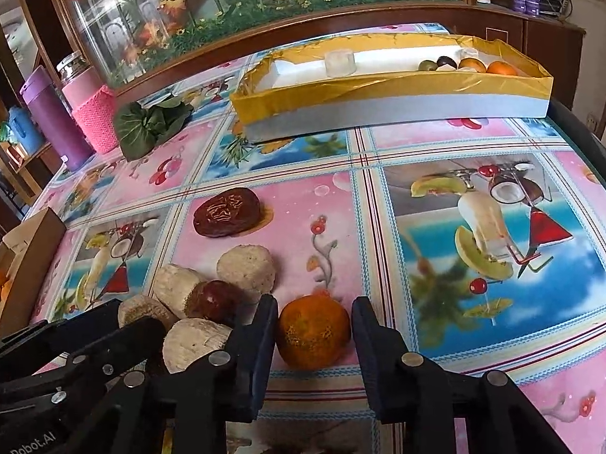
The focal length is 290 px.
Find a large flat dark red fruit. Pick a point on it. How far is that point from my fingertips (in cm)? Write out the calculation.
Where the fingertips would meet: at (314, 307), depth ≈ 12.9 cm
Large flat dark red fruit: at (228, 211), depth ≈ 16.7 cm
Ahead = object depth - fingertip depth = 16.7 - 12.9 = 3.8 cm
Right of the fingertips ≈ -5.1 cm
Down from the fingertips ≈ -4.7 cm
Total distance = sqrt(ahead^2 + right^2 + down^2) = sqrt(3.8^2 + (-5.1)^2 + (-4.7)^2) = 7.9 cm
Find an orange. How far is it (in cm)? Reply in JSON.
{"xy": [314, 330], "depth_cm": 10.4}
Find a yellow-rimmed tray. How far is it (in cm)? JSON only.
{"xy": [392, 102], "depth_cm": 20.4}
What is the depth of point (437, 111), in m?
0.207
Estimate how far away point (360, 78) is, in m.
0.188
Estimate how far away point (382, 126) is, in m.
0.224
